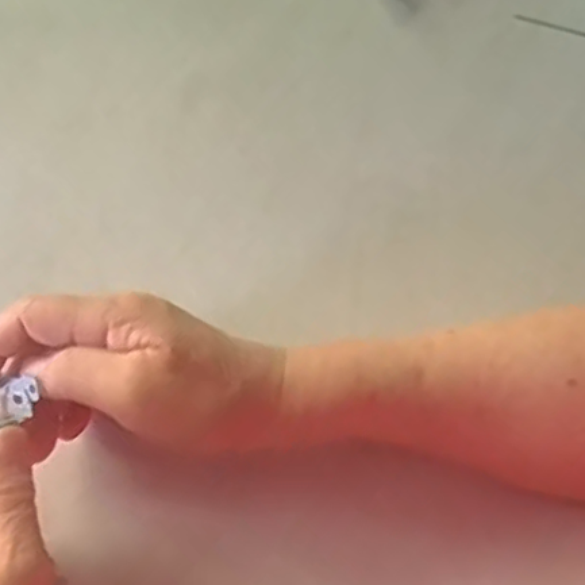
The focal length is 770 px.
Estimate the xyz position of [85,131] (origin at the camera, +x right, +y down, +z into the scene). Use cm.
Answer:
(-13.2, -10.3, 48.7)

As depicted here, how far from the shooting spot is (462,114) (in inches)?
19.68

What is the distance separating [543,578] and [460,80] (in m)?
0.312

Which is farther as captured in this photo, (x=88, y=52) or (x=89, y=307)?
(x=88, y=52)

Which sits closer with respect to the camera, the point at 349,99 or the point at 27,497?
the point at 27,497

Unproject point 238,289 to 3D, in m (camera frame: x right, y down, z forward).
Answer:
(-0.032, -0.002, 0.451)

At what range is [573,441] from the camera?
35.3cm

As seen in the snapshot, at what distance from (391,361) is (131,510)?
152 millimetres

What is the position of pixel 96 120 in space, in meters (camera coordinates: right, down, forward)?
(-0.126, -0.111, 0.490)

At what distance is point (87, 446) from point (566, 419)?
0.236m

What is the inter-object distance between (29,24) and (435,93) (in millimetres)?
281

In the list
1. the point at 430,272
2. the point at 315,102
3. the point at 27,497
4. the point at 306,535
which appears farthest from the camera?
the point at 315,102

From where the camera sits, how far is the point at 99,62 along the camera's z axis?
19.94 inches

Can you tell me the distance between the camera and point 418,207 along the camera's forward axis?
469 mm

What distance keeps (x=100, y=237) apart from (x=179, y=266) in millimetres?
52

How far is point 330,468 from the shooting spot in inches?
15.54

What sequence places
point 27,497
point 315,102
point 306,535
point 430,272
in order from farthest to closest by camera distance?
point 315,102
point 430,272
point 306,535
point 27,497

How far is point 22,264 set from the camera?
45.7cm

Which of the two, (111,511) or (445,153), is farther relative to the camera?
(445,153)

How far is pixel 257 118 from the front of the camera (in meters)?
0.494

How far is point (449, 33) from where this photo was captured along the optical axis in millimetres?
527

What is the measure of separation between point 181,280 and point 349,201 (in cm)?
11.2

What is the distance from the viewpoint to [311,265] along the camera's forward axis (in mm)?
453
